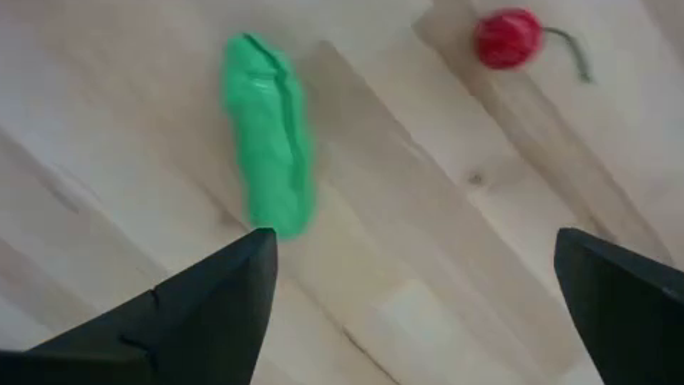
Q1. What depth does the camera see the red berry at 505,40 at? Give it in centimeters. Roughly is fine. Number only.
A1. 18

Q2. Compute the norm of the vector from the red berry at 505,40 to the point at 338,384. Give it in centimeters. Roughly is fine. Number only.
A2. 21

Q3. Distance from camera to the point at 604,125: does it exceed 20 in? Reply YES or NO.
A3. NO

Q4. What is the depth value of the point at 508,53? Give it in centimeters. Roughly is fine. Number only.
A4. 18

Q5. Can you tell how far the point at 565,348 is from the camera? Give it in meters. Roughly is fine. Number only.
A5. 0.26

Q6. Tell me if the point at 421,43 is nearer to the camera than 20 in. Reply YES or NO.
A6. YES

